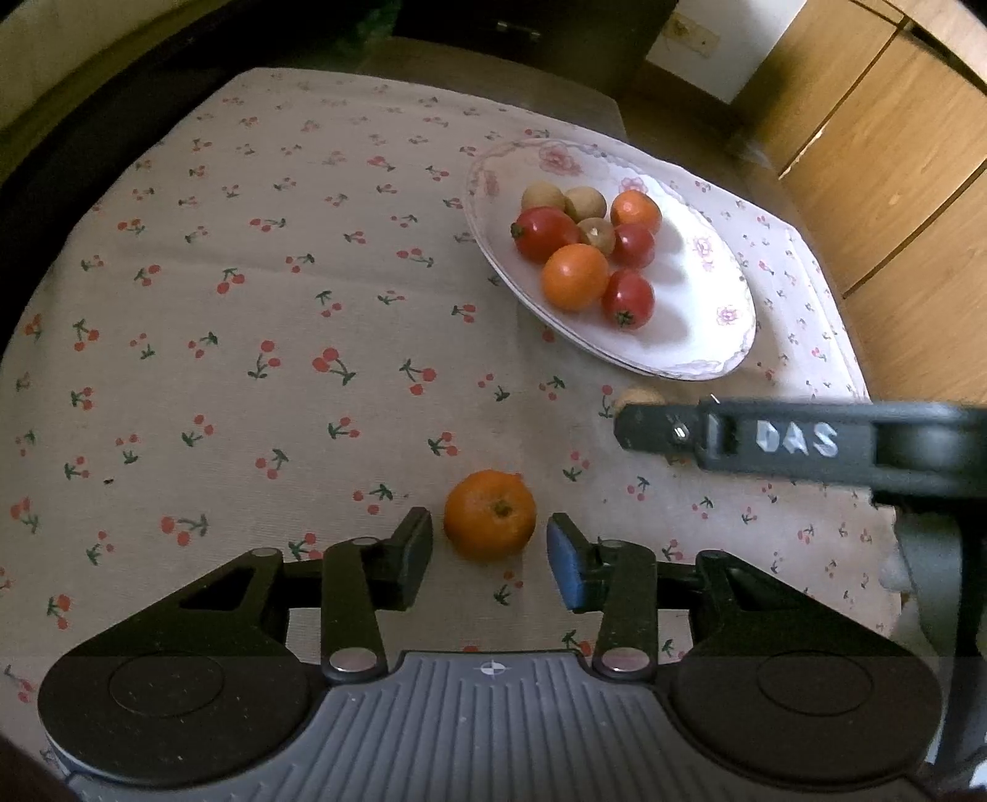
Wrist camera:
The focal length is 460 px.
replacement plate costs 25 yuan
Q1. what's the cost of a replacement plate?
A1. 25 yuan

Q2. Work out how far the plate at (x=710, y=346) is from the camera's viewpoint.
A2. 9.3 inches

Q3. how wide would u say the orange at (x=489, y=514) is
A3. 1.3 inches

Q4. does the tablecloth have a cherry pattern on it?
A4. Yes, it's printed with small red cherries.

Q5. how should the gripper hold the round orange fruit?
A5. gently, without squashing it

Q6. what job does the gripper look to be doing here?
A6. It looks to be picking up fruit, probably to put it on the plate.

